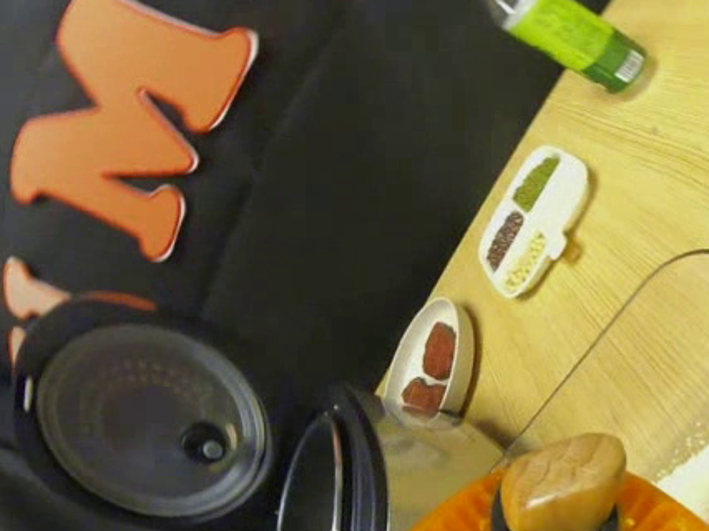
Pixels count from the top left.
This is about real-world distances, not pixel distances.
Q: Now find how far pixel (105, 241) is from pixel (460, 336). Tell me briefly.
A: Estimated: 56.8 cm.
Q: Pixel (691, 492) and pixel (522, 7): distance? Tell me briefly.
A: About 43.6 cm.
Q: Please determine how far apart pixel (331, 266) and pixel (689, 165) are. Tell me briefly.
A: Around 55.6 cm, point to point.
